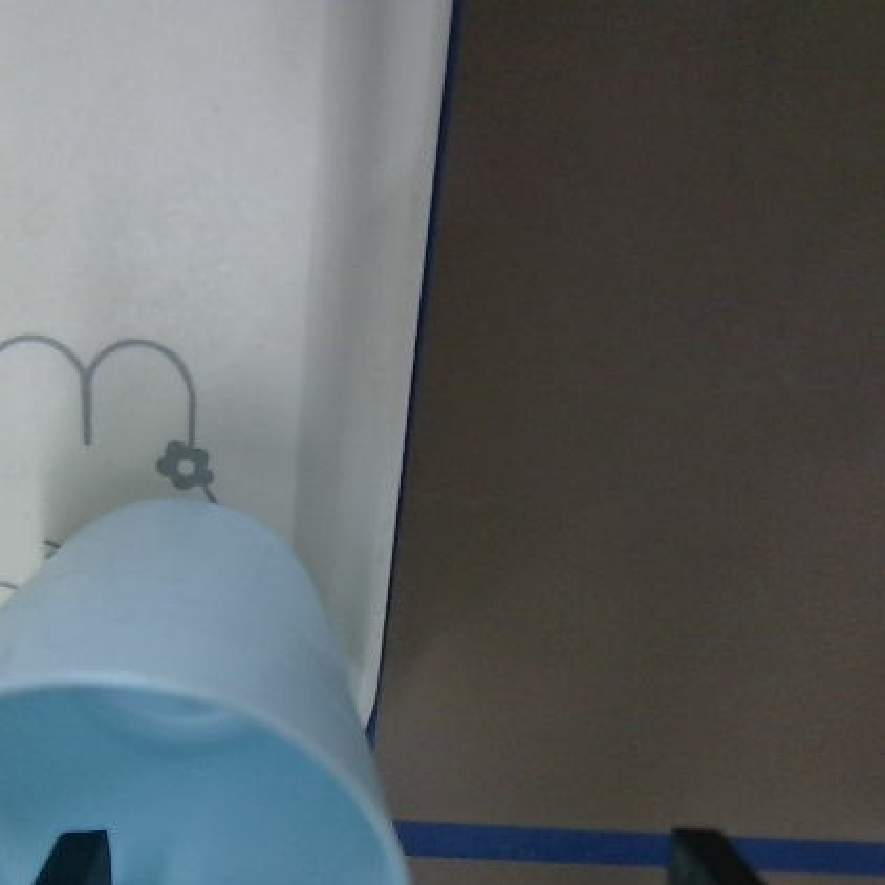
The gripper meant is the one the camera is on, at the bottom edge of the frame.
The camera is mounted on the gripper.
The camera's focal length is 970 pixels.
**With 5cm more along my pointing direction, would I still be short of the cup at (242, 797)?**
No

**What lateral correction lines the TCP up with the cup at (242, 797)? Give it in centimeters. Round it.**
Left: 3cm

